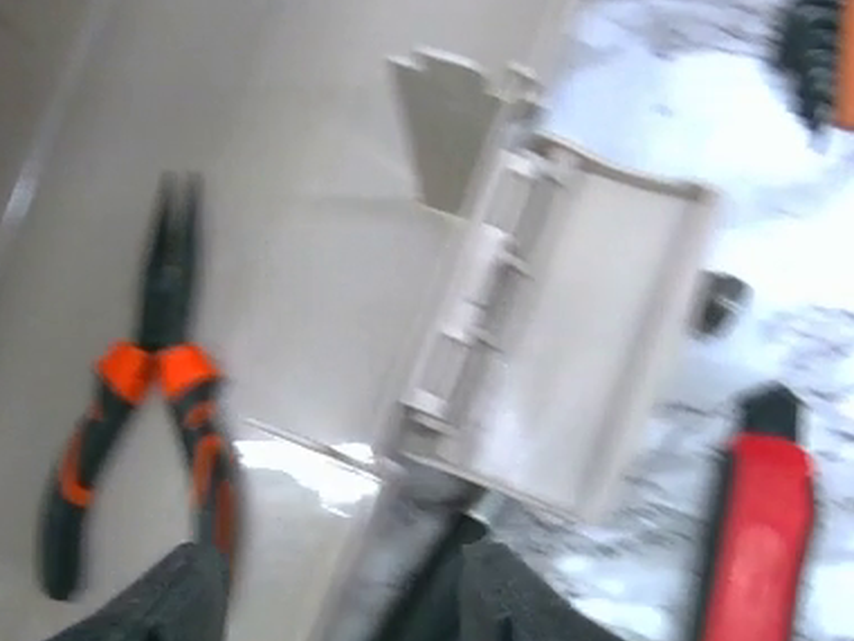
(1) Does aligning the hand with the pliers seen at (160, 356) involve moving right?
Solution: no
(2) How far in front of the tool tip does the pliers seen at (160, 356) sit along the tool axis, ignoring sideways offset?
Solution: 15.1 cm in the pointing direction.
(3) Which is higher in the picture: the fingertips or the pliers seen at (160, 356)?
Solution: The pliers seen at (160, 356) is higher in the picture.
